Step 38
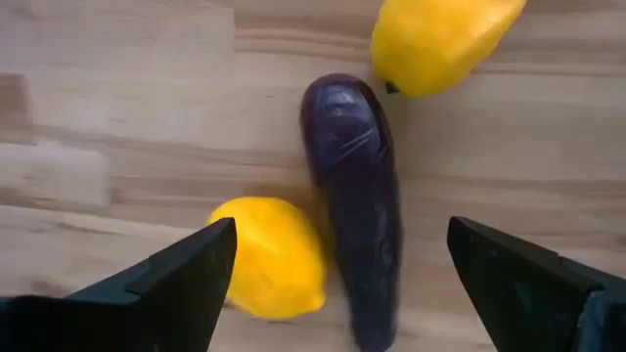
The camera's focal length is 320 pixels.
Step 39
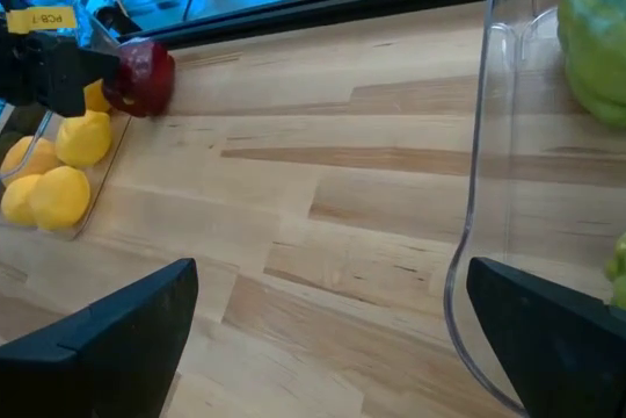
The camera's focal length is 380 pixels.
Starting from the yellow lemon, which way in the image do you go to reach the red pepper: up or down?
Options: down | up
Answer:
up
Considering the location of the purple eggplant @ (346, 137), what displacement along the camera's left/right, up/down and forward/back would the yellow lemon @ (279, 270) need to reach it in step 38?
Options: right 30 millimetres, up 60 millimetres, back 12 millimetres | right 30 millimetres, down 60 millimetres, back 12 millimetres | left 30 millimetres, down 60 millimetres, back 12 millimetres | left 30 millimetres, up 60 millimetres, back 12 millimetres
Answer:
right 30 millimetres, up 60 millimetres, back 12 millimetres
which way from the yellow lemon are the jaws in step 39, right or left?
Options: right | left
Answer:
right
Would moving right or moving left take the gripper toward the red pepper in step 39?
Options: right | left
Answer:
left
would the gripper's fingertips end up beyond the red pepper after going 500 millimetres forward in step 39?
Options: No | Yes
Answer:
Yes
